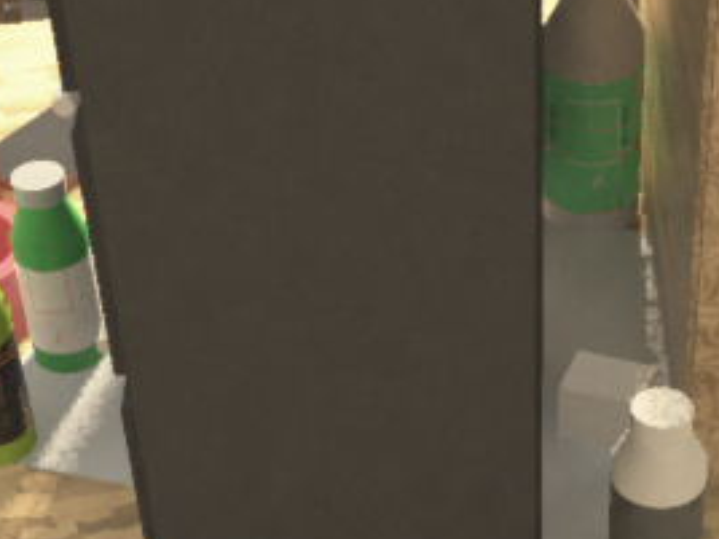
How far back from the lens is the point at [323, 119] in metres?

0.759 m

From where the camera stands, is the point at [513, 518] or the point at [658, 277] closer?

the point at [513, 518]

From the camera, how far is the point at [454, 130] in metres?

0.761 m

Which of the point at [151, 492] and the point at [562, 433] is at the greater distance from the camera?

the point at [562, 433]

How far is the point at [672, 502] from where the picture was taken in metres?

0.920 m

